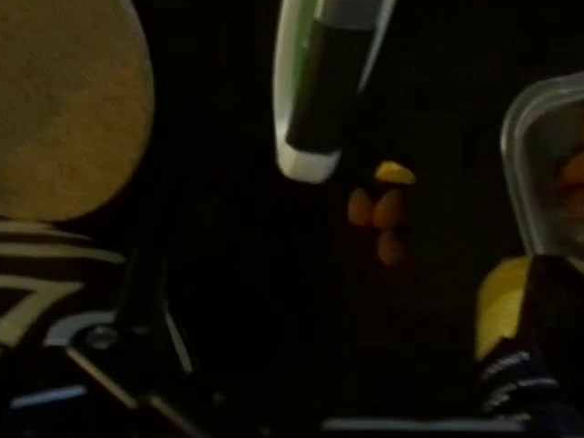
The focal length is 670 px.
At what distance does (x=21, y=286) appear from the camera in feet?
0.824

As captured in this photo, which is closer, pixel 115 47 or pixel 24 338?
pixel 24 338

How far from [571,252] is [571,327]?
0.515 feet

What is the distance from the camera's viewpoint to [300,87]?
0.222m

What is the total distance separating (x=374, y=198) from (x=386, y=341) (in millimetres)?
86

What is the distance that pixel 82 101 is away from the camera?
31.4cm

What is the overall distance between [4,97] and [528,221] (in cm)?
25.3

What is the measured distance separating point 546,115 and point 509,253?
0.227 feet

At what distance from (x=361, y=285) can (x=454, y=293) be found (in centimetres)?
4.4

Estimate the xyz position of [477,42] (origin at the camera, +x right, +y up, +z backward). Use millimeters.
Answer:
(71, 68, -266)

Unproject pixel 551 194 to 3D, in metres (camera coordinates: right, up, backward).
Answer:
(0.105, 0.010, -0.286)

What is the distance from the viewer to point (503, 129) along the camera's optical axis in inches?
11.08

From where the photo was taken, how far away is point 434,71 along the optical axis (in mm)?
276

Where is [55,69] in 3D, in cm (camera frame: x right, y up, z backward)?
(-11.3, 7.2, -30.8)

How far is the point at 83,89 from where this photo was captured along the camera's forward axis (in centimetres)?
31.0

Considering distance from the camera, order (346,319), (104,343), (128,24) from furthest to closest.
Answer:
(346,319) > (128,24) > (104,343)

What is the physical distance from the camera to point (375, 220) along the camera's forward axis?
0.313m

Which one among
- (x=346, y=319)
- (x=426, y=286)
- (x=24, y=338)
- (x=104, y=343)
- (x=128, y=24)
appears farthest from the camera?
(x=346, y=319)

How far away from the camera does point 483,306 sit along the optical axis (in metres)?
0.308

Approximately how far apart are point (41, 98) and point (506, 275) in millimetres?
233

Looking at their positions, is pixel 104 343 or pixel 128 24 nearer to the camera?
pixel 104 343

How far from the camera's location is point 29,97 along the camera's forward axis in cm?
32.1

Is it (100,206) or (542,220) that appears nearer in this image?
(542,220)
